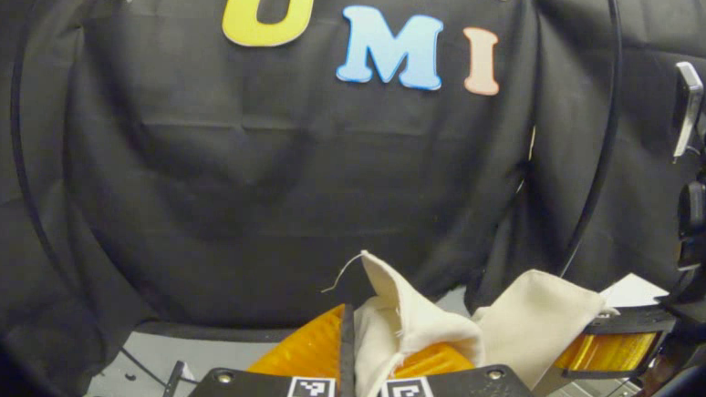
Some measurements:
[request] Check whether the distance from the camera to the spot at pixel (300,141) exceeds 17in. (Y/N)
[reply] Y
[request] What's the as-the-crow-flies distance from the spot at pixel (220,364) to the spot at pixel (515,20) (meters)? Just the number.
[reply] 2.095
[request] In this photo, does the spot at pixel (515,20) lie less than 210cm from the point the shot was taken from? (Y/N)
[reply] Y
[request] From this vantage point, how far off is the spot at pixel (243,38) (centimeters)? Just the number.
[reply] 70.5
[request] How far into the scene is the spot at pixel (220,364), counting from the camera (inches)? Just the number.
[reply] 37.4
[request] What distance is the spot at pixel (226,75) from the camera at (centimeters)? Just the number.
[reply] 70.9
